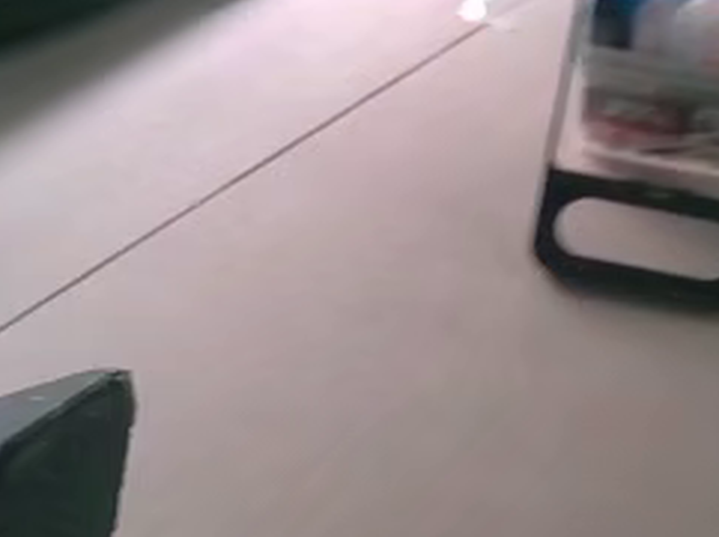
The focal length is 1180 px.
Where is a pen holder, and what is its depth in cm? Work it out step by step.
Pixel: (660, 138)
Opposite edges: (638, 297), (688, 66)
Size in pixels = sqrt((688 - 638)**2 + (297 - 66)**2) = 236 px
True size ~ 7.5 cm
Depth = focal length * true size / size in pixels = 1180 * 7.5 / 236 = 37.5 cm
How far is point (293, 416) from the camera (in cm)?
32.3
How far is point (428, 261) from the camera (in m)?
0.40
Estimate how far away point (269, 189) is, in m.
0.43
